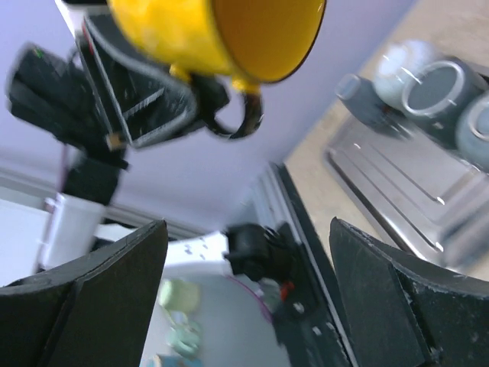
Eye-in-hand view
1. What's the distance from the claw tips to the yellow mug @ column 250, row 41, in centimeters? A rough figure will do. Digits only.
8
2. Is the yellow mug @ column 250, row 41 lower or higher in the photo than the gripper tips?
higher
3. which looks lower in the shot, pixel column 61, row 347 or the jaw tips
pixel column 61, row 347
